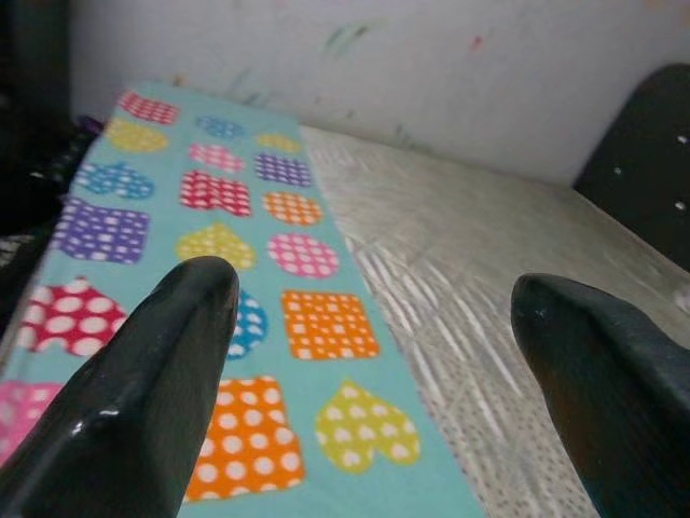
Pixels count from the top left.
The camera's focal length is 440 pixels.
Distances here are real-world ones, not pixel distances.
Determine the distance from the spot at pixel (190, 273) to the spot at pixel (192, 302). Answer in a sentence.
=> The vector from the spot at pixel (190, 273) to the spot at pixel (192, 302) has a length of 0.013m.
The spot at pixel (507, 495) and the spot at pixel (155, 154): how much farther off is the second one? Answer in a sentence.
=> From the viewpoint, the spot at pixel (155, 154) is farther than the spot at pixel (507, 495) by approximately 0.376m.
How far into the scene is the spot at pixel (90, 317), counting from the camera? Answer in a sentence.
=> In camera coordinates, the spot at pixel (90, 317) has a depth of 0.533m.
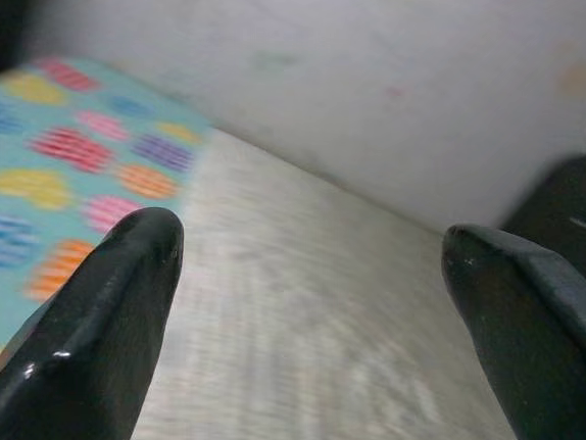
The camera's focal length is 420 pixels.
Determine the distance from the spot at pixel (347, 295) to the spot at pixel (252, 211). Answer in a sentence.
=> The vector from the spot at pixel (347, 295) to the spot at pixel (252, 211) has a length of 0.313m.
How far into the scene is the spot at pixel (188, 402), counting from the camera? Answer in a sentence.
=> In camera coordinates, the spot at pixel (188, 402) has a depth of 0.538m.
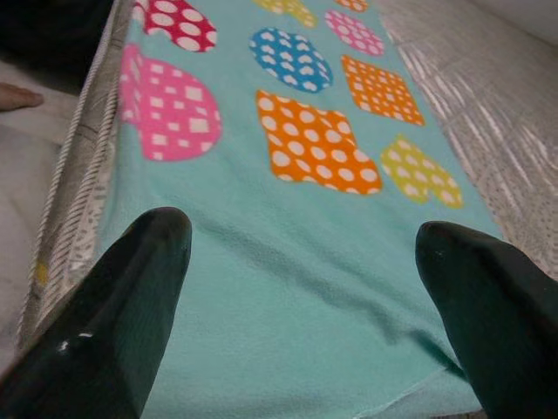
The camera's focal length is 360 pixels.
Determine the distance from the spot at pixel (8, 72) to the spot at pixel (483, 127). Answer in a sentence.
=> The vector from the spot at pixel (8, 72) to the spot at pixel (483, 127) has a length of 1.040m.
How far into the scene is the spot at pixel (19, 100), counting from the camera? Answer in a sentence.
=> In camera coordinates, the spot at pixel (19, 100) has a depth of 0.764m.
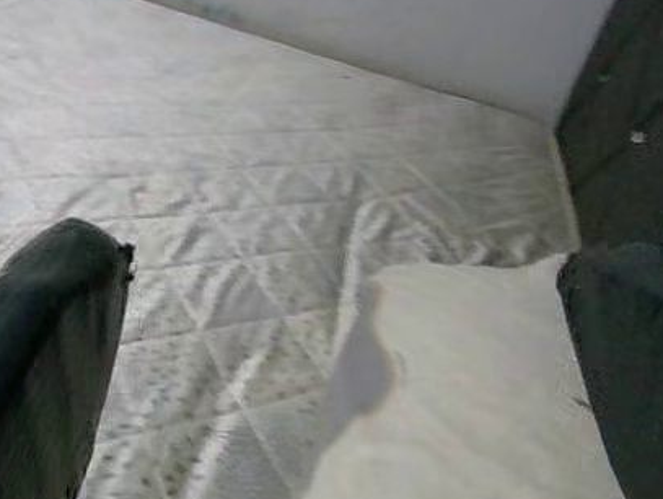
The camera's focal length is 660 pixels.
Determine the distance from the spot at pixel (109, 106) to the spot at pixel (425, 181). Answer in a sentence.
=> The vector from the spot at pixel (109, 106) to the spot at pixel (425, 181) has a length of 0.499m.
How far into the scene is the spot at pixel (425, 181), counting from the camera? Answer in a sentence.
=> In camera coordinates, the spot at pixel (425, 181) has a depth of 1.043m.
